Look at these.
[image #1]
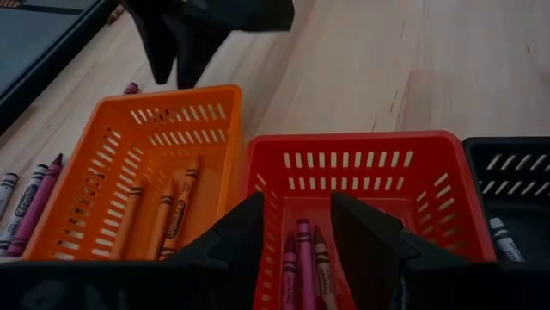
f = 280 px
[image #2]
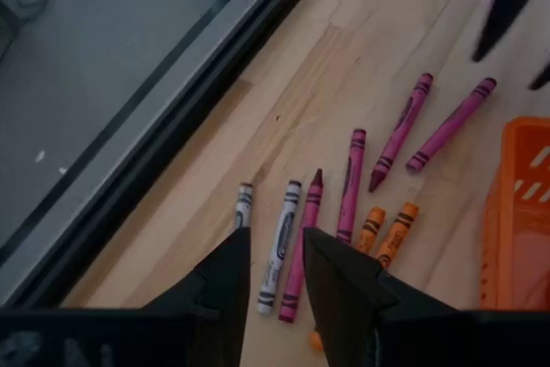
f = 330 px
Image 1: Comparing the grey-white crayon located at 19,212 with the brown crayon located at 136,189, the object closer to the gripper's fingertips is the brown crayon.
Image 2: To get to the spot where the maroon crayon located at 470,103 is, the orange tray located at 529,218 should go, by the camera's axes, 0 inches left, 3 inches up and 1 inch forward.
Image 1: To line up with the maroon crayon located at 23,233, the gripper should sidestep left.
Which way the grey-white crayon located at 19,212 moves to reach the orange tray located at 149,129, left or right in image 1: right.
